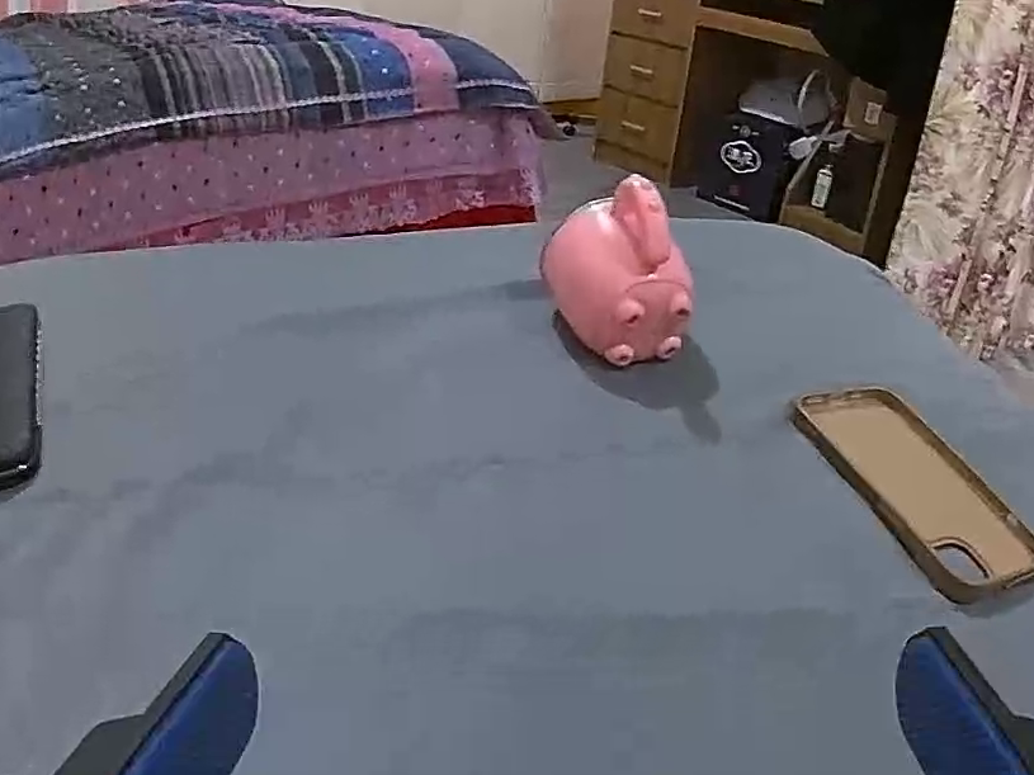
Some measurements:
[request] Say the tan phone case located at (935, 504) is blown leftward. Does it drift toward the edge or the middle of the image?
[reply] the middle
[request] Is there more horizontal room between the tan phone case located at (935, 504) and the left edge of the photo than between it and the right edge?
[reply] yes
